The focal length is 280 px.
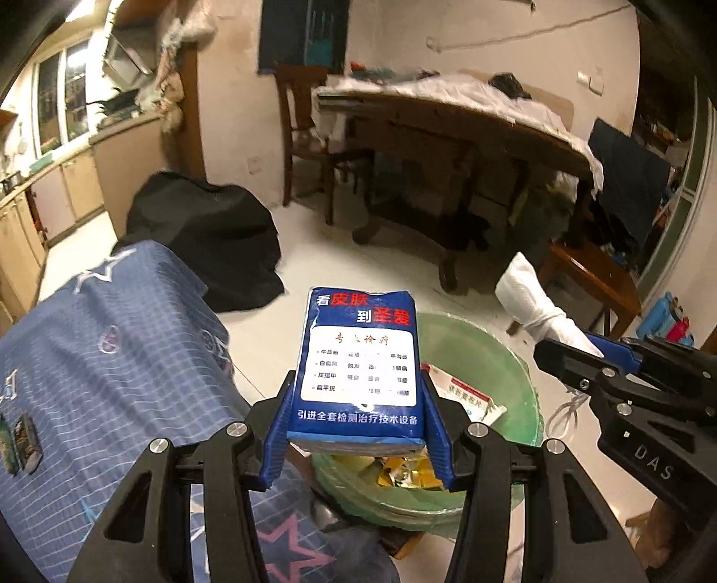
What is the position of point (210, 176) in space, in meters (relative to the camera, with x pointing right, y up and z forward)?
(-0.776, 0.689, 1.188)

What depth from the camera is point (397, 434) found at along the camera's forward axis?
0.09 m

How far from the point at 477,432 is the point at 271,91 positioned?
1.74 m

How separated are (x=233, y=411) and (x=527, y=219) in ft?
4.92

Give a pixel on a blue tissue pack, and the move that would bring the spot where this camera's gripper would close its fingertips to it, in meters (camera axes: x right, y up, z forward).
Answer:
(363, 366), offset (0.002, 0.012, -0.027)

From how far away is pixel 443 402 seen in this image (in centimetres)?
9.2

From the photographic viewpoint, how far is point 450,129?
53.0cm

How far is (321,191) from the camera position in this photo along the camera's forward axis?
6.019 feet

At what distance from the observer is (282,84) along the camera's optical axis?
3.751ft

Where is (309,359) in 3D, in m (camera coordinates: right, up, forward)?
(-0.019, -0.021, 0.105)

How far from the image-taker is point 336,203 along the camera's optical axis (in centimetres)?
171.3

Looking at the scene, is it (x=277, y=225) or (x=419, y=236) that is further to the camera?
(x=277, y=225)

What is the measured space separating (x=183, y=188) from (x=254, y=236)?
1.497ft

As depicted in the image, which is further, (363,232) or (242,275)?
(363,232)

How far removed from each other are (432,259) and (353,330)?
4.154ft

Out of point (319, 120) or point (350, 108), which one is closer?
point (350, 108)

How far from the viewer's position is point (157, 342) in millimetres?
237

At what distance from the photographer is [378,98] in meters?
0.60
